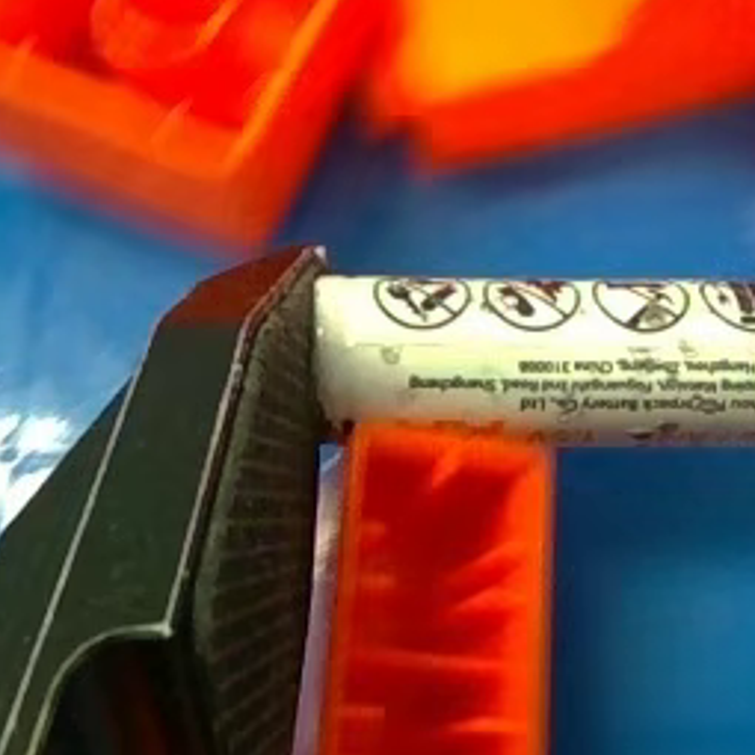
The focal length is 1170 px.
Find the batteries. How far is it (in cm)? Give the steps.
Pixel: (605, 356)
Endpoints: (610, 443), (611, 283)
Size in pixels = √((611 − 610)² + (443 − 283)²) = 160 px
Real size ≈ 1.3 cm
Distance = focal length × real size ÷ size in pixels = 1170 × 1.3 ÷ 160 = 9.5 cm
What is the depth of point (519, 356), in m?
0.097
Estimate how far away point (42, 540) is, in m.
0.067
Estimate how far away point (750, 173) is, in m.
0.137
